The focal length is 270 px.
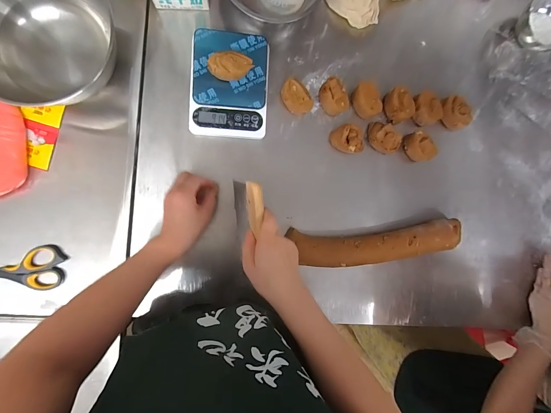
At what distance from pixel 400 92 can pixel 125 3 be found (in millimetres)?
510

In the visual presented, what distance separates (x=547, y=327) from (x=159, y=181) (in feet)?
2.718

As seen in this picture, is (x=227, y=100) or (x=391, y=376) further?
(x=391, y=376)

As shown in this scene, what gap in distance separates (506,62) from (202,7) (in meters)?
0.618

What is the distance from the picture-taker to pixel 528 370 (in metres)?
0.526

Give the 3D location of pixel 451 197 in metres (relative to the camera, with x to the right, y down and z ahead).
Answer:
(0.384, -0.019, 0.596)

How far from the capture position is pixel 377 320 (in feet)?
1.878

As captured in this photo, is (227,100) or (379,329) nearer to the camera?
(227,100)

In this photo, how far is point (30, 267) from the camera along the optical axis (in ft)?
1.533

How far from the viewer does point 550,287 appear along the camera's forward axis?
566 millimetres

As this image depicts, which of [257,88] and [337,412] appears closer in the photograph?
[337,412]

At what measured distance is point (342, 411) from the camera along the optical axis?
306 mm

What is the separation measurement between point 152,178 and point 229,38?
277 mm

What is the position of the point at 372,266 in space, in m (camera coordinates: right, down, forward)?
(0.201, 0.124, 0.566)

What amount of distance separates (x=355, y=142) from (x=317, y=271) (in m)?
0.263

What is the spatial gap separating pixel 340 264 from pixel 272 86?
35.5cm

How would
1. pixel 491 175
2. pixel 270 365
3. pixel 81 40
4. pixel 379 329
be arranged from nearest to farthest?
pixel 270 365
pixel 81 40
pixel 491 175
pixel 379 329

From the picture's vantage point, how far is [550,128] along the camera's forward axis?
23.18 inches

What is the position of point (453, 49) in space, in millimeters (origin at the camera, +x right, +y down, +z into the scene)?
(359, -316, 552)

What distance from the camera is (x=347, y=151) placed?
0.511 meters

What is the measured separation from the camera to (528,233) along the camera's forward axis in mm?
602

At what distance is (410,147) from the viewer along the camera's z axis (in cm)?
53.0

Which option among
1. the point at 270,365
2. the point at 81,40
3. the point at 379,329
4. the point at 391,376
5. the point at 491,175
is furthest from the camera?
the point at 379,329
